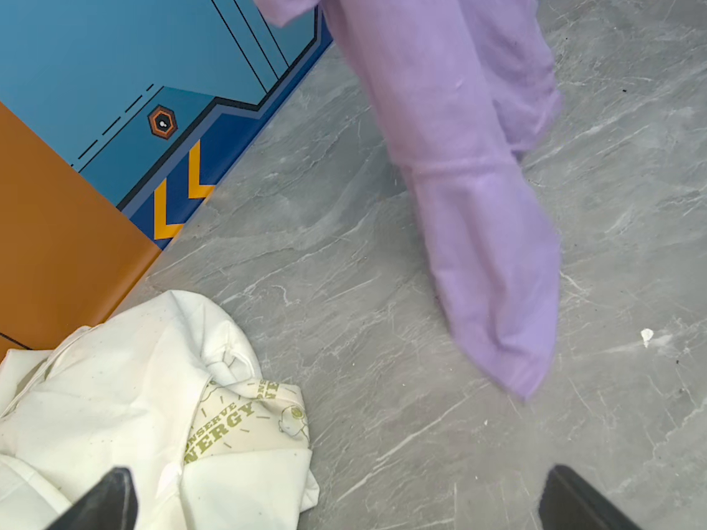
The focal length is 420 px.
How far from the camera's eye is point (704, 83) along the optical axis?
40.8 cm

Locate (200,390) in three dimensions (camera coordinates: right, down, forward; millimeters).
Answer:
(-128, 97, 347)

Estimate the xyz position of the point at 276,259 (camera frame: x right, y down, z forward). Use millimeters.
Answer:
(-95, -7, 508)

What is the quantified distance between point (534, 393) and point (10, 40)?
64.1 cm

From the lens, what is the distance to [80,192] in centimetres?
55.2

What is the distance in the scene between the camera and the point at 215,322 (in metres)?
0.435

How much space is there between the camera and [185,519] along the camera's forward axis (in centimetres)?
28.9

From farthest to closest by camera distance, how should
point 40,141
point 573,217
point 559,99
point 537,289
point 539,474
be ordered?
1. point 40,141
2. point 559,99
3. point 573,217
4. point 537,289
5. point 539,474

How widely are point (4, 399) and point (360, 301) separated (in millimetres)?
422

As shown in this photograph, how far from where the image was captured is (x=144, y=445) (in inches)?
13.05

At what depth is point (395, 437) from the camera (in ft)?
1.101

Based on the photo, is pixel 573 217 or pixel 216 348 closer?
pixel 573 217

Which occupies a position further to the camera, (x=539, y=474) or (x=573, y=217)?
(x=573, y=217)

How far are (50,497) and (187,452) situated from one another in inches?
3.75

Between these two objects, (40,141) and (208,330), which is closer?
(208,330)

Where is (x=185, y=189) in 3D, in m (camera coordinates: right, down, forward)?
(-0.273, -0.116, 0.670)

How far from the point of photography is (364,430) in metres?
0.348

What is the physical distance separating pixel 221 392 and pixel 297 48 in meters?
0.654

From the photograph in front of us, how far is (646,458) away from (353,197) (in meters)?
0.363

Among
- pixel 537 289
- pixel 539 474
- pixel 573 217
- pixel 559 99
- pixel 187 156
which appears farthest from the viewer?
pixel 187 156

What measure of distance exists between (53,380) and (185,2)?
0.518 metres

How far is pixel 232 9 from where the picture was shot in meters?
0.667

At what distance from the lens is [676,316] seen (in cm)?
30.6
